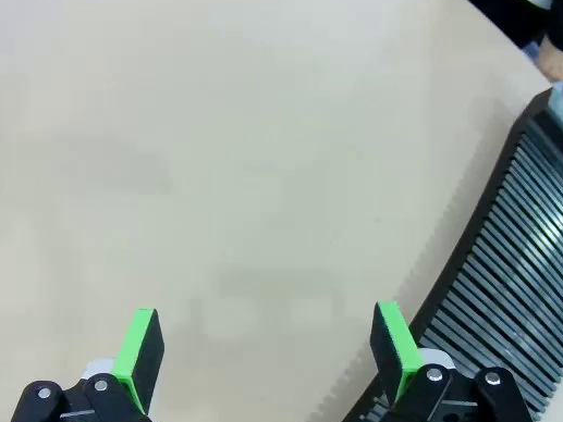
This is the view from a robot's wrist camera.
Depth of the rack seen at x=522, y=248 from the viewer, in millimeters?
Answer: about 280 millimeters
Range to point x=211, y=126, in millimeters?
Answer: about 266 millimeters
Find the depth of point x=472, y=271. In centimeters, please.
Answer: about 26.8 centimeters
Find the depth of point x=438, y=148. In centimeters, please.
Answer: about 30.0 centimeters
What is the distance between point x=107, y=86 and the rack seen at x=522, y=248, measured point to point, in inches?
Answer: about 13.6 inches
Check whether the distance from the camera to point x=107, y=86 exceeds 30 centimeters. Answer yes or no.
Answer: no
